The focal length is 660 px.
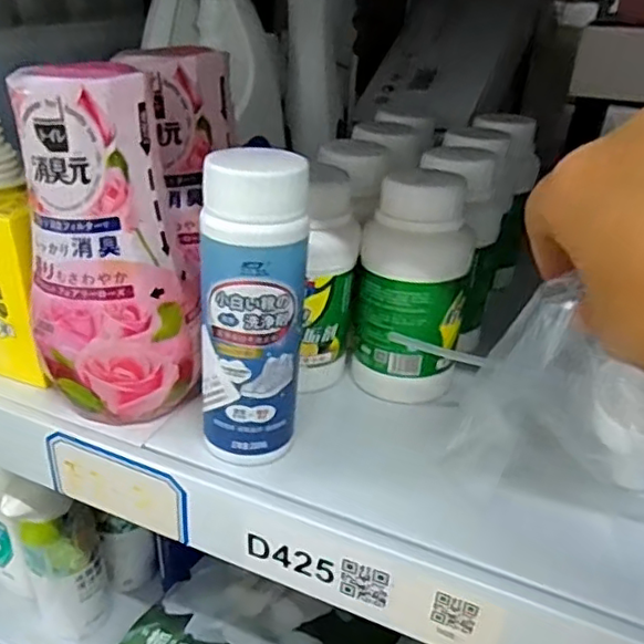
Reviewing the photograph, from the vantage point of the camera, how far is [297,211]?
29.9 centimetres

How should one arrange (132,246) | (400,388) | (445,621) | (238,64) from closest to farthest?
(445,621), (132,246), (400,388), (238,64)

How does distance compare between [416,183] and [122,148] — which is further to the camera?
[416,183]

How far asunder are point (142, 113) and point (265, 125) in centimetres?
20.1

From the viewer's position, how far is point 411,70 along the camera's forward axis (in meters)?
0.63

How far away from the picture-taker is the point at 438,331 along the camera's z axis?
0.38 m

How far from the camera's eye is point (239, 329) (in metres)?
0.30

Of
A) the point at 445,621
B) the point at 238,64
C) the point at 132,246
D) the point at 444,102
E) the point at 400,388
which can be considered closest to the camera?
the point at 445,621

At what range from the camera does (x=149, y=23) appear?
51.8cm

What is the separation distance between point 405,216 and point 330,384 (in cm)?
11.3

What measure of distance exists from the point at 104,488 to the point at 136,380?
72 millimetres

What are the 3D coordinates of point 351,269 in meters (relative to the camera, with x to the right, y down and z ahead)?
(0.015, -0.028, 0.380)

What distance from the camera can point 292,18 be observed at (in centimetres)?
51.5

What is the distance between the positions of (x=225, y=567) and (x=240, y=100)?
1.212 feet

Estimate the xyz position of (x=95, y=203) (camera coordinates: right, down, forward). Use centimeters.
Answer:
(-10.5, -5.4, 30.9)

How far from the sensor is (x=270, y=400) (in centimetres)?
32.3

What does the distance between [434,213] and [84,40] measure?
1.090 ft

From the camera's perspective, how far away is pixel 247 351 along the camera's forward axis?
0.31 m

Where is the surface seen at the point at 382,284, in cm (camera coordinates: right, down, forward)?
(3.2, -1.9, 37.8)

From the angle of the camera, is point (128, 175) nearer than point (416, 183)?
Yes

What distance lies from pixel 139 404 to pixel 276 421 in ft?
0.26

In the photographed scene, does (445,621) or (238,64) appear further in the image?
(238,64)

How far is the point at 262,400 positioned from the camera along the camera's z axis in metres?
0.32
